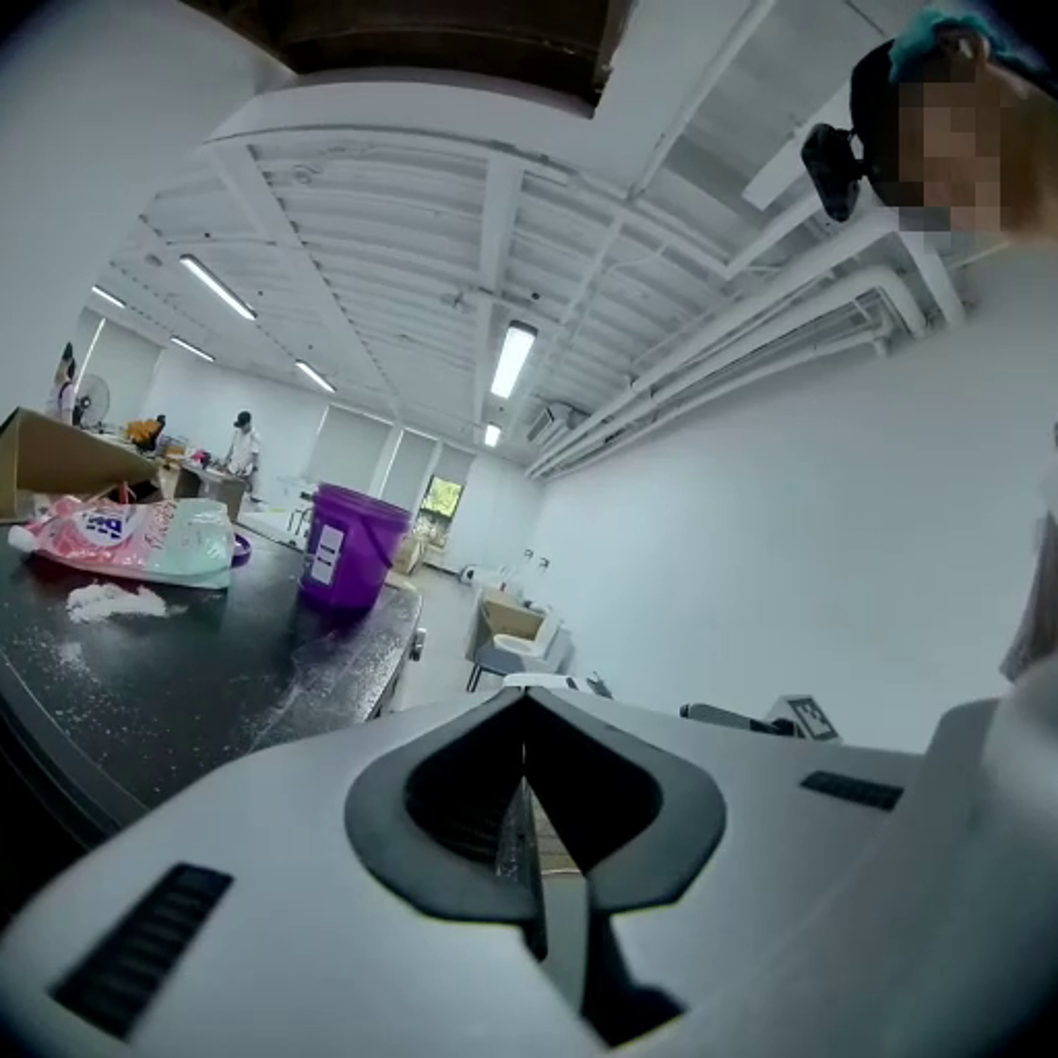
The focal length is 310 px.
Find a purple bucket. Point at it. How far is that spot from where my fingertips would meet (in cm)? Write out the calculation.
Where the fingertips would meet: pixel (538, 678), depth ≈ 11.0 cm
Purple bucket: pixel (352, 548), depth ≈ 41.3 cm
Ahead = object depth - fingertip depth = 41.3 - 11.0 = 30.3 cm
Right of the fingertips ≈ -24.2 cm
Down from the fingertips ≈ -3.4 cm
Total distance = √(ahead² + right² + down²) = √(30.3² + (-24.2)² + (-3.4)²) = 38.9 cm
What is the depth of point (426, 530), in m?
4.38
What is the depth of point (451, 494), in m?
4.40
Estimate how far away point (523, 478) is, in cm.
464.8
